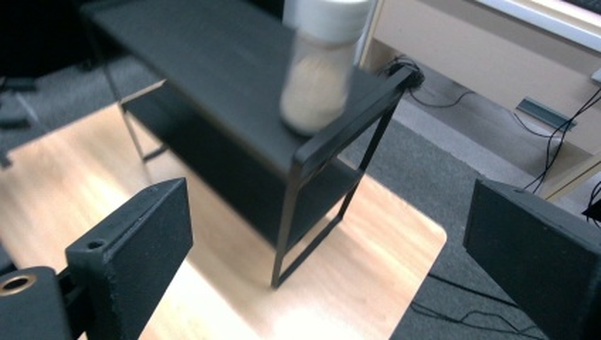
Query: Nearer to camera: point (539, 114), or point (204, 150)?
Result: Point (204, 150).
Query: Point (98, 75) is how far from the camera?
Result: Approximately 174.9 centimetres.
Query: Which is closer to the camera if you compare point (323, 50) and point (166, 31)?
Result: Point (323, 50).
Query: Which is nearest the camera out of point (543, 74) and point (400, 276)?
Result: Point (400, 276).
